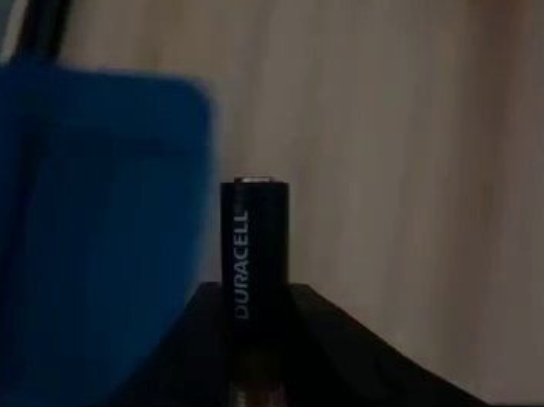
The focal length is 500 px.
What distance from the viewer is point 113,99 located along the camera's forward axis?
255 millimetres

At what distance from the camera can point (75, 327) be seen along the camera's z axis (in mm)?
270

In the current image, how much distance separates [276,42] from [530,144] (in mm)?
149

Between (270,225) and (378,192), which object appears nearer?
(270,225)

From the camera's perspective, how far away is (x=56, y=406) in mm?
259

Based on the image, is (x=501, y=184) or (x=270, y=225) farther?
(x=501, y=184)

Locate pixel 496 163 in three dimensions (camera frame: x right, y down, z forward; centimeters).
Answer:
(11.8, -2.1, 28.2)

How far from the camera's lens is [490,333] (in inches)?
10.48

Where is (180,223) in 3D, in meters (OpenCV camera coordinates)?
(-0.052, 0.011, 0.279)

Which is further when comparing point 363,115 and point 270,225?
point 363,115

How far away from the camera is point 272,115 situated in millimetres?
291

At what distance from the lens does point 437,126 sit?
28.6 cm

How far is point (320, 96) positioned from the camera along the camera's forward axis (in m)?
0.292

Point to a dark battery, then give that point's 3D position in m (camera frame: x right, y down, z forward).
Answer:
[256, 251], at (-0.003, 0.009, 0.094)

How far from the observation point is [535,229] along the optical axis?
275mm

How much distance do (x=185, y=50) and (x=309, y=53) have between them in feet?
0.240

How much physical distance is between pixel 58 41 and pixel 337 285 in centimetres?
22.4
